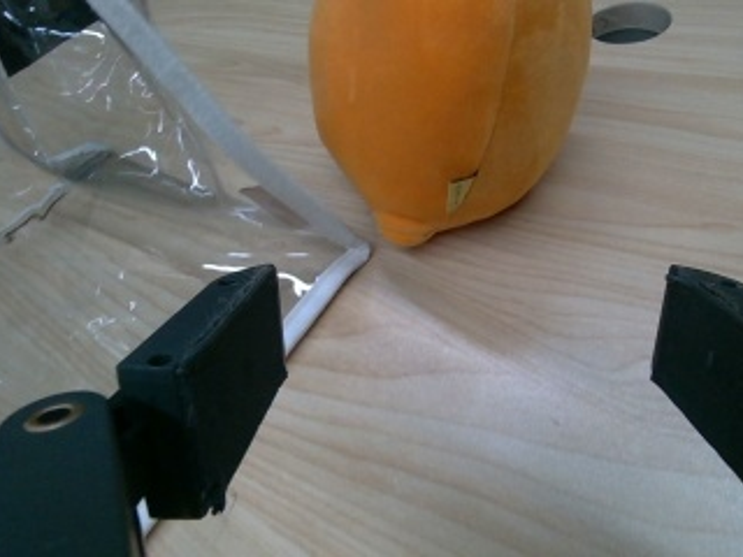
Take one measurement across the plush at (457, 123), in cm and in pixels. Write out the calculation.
Physical span ~ 9.8 cm
Opposite edges: (316, 123), (570, 123)
Apparent span = 570 - 316 = 254 px
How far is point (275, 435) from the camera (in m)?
0.191
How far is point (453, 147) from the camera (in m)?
0.170
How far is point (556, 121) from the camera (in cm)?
18.8
